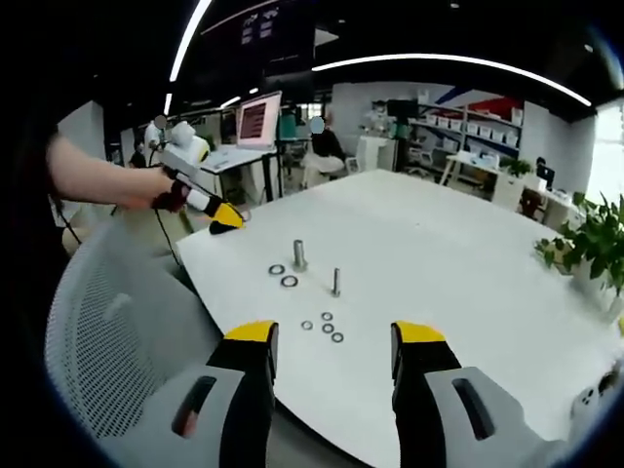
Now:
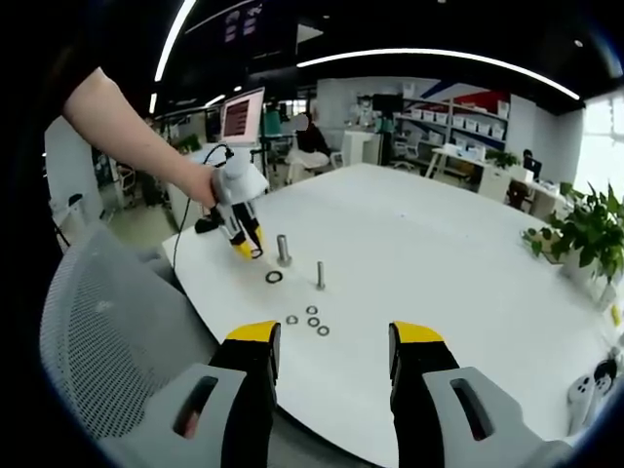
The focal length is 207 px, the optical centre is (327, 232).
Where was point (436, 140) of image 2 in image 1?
[450, 147]
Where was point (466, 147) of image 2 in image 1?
[480, 154]
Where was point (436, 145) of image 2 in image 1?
[450, 152]
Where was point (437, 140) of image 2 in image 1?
[451, 147]
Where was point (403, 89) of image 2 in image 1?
[417, 94]
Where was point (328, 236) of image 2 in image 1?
[343, 242]
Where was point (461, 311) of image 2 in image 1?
[473, 321]
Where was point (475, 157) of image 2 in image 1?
[489, 164]
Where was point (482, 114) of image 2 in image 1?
[496, 121]
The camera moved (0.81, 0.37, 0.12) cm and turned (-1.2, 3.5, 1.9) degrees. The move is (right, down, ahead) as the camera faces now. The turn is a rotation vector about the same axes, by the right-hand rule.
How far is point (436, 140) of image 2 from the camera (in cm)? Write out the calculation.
Same point in image 1: (450, 147)
Lens distortion: too large to triangulate
Estimated depth ≈ 405.9 cm
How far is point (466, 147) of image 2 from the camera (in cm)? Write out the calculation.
Same point in image 1: (480, 154)
Lens distortion: too large to triangulate
Estimated depth ≈ 363.3 cm
